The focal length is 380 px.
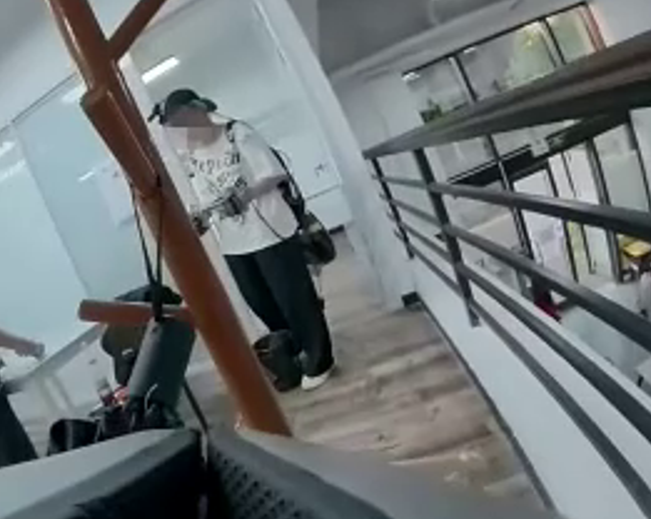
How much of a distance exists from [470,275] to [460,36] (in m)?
4.721

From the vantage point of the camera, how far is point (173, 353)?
0.226 m

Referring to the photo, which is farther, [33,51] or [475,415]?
[33,51]

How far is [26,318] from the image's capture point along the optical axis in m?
2.338

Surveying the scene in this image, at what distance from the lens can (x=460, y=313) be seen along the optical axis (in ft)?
6.420

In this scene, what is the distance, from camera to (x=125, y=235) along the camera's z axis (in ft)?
7.539

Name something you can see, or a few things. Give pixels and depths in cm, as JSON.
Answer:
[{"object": "rack", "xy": [120, 123], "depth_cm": 18.4}]

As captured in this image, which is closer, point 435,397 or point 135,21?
point 135,21

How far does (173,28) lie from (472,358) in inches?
100.86

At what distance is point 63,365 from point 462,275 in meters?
1.850

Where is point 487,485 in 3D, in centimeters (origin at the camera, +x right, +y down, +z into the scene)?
(52.5, 67.3, 109.0)

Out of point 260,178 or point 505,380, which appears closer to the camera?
point 505,380

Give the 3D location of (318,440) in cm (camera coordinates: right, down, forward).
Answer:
(-0.4, 77.3, 157.5)

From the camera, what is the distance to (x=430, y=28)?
4619mm

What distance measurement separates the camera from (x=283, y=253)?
1899 mm

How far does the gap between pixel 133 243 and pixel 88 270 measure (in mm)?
433

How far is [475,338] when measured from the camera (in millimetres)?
1714

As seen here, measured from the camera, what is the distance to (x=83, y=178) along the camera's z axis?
7.262ft
